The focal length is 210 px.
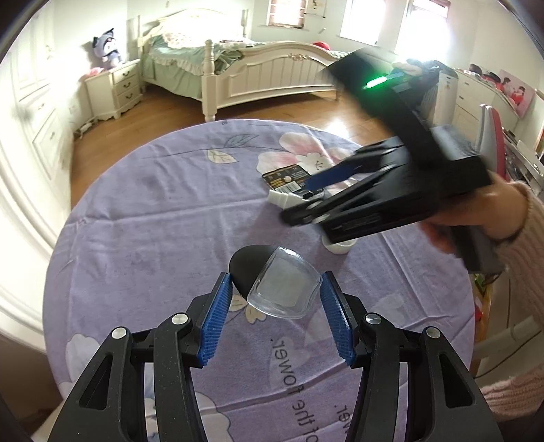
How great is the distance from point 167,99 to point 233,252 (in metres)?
2.476

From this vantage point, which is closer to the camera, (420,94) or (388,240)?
(388,240)

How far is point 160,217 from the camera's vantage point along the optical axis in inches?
8.34

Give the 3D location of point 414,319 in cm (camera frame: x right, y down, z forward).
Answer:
(14.3, 9.8, 16.2)

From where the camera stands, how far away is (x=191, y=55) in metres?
1.151

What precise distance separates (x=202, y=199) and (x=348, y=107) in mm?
2587

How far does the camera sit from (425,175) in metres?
0.090

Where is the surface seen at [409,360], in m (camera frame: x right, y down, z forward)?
(0.056, 0.056, 0.059)

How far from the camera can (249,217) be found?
0.225 meters

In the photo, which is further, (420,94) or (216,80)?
(420,94)

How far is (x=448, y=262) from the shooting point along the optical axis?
0.206m

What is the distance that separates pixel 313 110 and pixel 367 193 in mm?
2154

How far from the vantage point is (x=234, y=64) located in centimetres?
120.9

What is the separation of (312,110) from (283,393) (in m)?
2.232

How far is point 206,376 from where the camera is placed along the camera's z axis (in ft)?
0.411

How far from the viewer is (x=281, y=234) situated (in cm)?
21.6

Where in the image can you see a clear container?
(284, 289)

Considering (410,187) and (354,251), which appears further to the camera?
(354,251)
